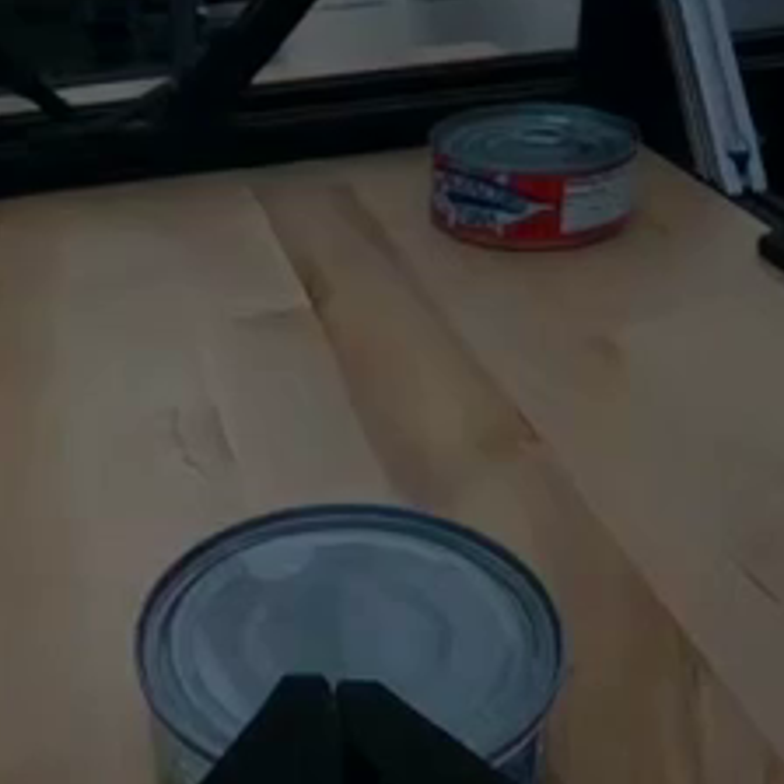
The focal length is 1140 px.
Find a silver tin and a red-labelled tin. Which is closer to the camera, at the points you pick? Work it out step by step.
Silver tin: pixel (334, 589), depth ≈ 24.4 cm
Red-labelled tin: pixel (537, 159), depth ≈ 45.4 cm
Compare the depths: 24.4 < 45.4
Answer: silver tin
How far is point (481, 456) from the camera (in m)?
0.341
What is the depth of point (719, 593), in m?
0.285
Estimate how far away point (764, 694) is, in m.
0.256
